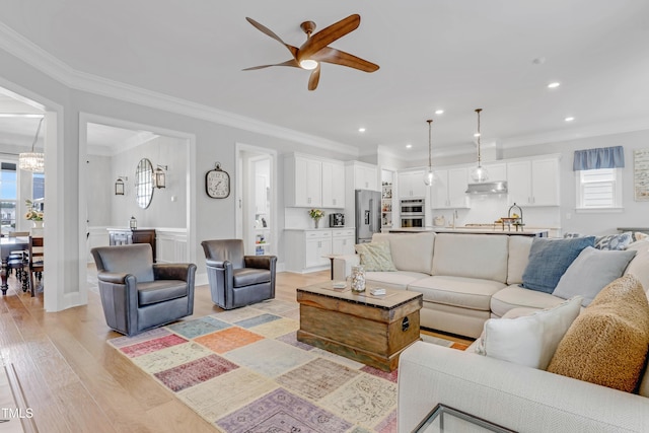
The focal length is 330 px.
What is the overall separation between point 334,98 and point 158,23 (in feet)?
8.15

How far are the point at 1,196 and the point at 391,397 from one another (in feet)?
29.6

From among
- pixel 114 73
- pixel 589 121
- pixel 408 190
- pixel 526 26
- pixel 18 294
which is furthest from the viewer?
pixel 408 190

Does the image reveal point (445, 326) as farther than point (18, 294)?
No

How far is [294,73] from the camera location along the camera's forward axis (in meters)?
3.97

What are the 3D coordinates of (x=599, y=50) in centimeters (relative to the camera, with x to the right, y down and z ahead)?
(288, -174, 346)

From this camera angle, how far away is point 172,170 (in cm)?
659

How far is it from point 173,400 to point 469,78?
449cm

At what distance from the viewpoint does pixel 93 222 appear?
8.26m

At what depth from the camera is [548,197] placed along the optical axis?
21.9 ft

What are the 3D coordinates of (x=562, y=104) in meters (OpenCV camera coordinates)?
(3.70, -1.74, 5.16)

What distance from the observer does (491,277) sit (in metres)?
3.35

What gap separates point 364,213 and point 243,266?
12.4 ft

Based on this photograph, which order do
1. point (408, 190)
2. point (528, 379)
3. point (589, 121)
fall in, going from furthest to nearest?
point (408, 190) → point (589, 121) → point (528, 379)

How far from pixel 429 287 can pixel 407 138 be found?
487 centimetres

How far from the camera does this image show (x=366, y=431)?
1727 mm

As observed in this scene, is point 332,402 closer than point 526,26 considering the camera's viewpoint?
Yes

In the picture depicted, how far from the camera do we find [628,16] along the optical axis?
9.47 ft

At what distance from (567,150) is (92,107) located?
8.24 meters

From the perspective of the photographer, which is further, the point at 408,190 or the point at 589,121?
the point at 408,190

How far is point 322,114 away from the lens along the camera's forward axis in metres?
5.59

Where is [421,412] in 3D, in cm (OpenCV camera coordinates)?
(33, 66, 111)

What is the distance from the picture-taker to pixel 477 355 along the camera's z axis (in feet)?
3.72
